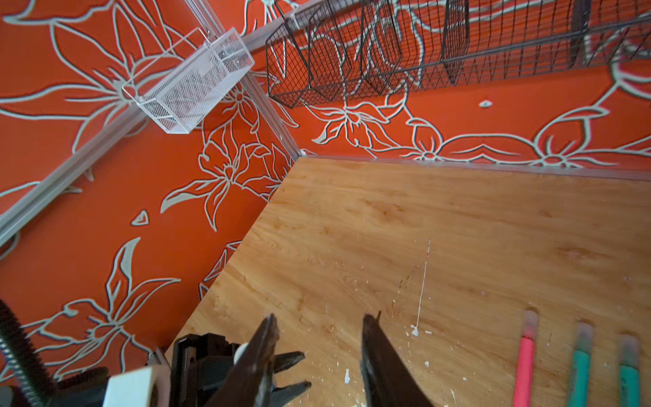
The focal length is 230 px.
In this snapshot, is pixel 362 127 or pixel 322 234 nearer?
pixel 322 234

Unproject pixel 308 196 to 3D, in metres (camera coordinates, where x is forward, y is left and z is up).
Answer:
(0.737, 0.030, 0.002)

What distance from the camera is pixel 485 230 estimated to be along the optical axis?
0.438 metres

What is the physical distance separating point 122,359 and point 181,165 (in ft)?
1.636

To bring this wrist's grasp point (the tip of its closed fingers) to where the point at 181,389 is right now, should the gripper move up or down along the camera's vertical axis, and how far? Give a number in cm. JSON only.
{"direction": "down", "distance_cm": 8.9}

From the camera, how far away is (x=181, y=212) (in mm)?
653

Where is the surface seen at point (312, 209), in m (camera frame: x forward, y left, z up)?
(0.696, 0.018, -0.035)

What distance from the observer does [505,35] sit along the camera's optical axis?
1.154 feet

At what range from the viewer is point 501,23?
34.3 centimetres

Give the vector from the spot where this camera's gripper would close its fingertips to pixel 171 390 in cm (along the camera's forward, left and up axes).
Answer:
(8.2, 11.2, -9.0)

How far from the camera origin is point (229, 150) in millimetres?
736

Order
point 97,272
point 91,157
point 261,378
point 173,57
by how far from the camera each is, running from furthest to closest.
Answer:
point 173,57 > point 97,272 > point 91,157 > point 261,378

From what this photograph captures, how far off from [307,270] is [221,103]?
1.759ft

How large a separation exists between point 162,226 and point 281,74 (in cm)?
51.8

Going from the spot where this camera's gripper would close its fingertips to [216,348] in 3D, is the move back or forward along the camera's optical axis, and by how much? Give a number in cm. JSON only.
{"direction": "forward", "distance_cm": 11.9}

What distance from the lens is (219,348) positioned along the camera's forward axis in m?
0.218

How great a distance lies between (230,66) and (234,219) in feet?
1.454

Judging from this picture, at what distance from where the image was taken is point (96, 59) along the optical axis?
0.488 meters

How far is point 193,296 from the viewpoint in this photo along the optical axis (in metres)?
0.711

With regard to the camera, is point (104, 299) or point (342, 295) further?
point (104, 299)

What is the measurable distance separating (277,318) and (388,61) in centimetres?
58.5

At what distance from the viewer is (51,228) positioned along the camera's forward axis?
470 mm

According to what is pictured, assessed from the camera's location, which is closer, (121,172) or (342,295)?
(342,295)

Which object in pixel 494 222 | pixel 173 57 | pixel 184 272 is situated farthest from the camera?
pixel 184 272

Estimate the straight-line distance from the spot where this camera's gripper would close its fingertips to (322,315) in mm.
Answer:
433

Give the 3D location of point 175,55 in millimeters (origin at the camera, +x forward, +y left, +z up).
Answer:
(591, 369, 343)

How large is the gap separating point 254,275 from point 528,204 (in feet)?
2.115
